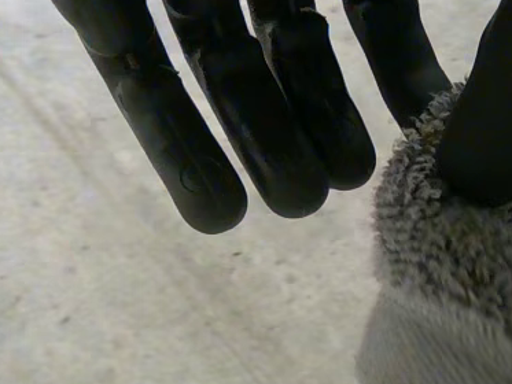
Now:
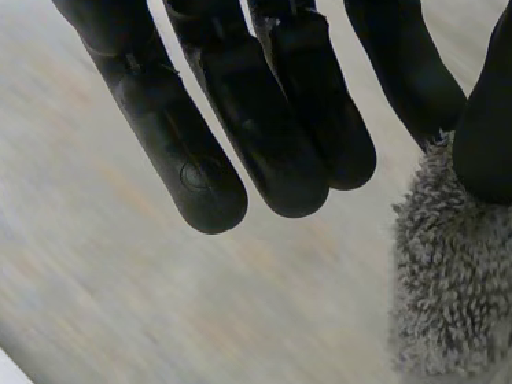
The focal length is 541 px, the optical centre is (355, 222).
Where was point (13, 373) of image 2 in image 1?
out of view
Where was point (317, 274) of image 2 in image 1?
out of view
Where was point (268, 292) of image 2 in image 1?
out of view
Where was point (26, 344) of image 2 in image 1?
out of view
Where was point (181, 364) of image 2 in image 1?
out of view
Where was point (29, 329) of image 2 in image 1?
out of view
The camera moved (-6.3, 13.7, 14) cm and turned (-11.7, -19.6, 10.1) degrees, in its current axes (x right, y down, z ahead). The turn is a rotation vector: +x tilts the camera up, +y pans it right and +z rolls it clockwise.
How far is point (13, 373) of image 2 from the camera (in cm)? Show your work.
Same point in image 1: out of view, so can't triangulate
Depth by eye ≈ 57.9 cm
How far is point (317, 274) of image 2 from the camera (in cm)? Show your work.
Same point in image 1: out of view, so can't triangulate
Depth by eye ≈ 57.5 cm
